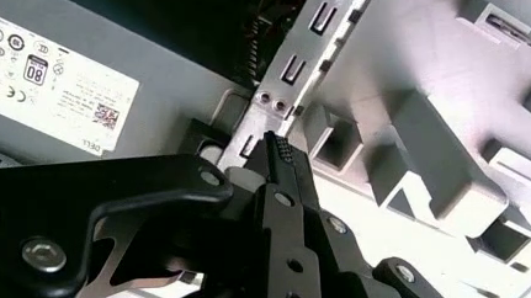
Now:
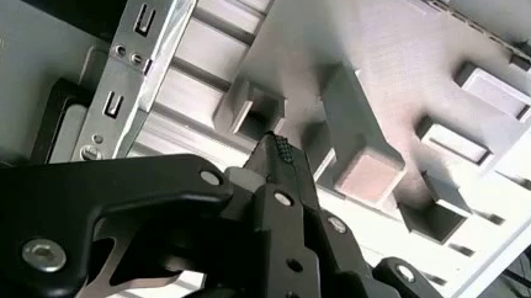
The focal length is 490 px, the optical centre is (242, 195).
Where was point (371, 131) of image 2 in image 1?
[468, 163]
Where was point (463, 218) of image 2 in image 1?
[529, 239]
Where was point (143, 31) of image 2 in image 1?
[290, 80]
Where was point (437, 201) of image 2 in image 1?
[505, 222]
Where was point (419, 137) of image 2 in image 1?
[486, 160]
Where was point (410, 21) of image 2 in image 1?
[485, 49]
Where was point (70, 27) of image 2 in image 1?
[210, 73]
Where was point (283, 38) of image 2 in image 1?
[359, 65]
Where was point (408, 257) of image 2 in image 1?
[463, 274]
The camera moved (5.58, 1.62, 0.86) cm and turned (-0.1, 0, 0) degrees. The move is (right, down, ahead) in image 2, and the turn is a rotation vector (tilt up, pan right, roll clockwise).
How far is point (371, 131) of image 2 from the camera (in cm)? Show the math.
Same point in image 1: (468, 163)
Lens distortion: small
Corrected for the turn = (468, 163) rotated by (0.1, 0, 0) degrees = (468, 162)
Parallax in x = 468 − 371 = 97 px
Pixels from centre = 468 − 242 = 226 px
Depth = (focal length × move right − pixels from centre × move ahead) ÷ parallax = (490 × 5.58 − 226 × 0.86) ÷ 97 = (2734.2 − 194.36) ÷ 97 = 2539.84 ÷ 97 = 26.2 cm
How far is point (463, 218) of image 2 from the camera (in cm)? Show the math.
Same point in image 1: (529, 239)
Lens distortion: small
Corrected for the turn = (529, 239) rotated by (0.1, 0, 0) degrees = (529, 238)
Parallax in x = 529 − 463 = 66 px
Pixels from centre = 529 − 242 = 287 px
Depth = (focal length × move right − pixels from centre × move ahead) ÷ parallax = (490 × 5.58 − 287 × 0.86) ÷ 66 = (2734.2 − 246.82) ÷ 66 = 2487.38 ÷ 66 = 37.7 cm
